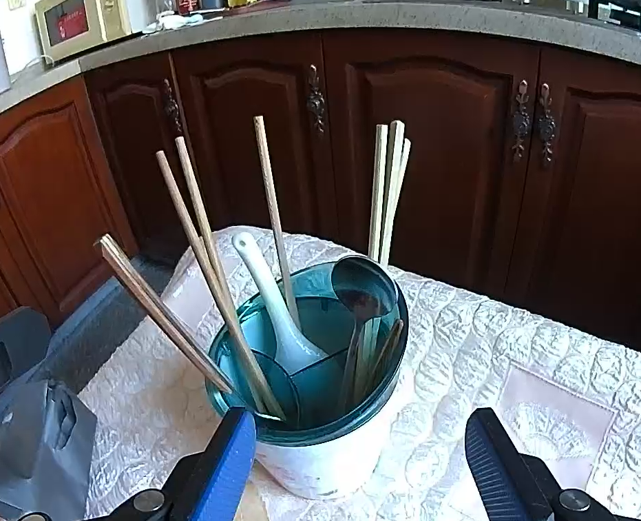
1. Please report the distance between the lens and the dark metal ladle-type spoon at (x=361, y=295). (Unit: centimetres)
24 centimetres.
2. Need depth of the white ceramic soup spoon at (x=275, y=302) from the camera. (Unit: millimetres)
279 millimetres.
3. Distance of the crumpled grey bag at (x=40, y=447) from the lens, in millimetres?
253 millimetres.
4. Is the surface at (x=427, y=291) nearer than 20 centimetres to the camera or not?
No.
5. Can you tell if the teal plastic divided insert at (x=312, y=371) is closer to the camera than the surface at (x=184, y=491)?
No.
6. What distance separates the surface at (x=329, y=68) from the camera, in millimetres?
769 millimetres.
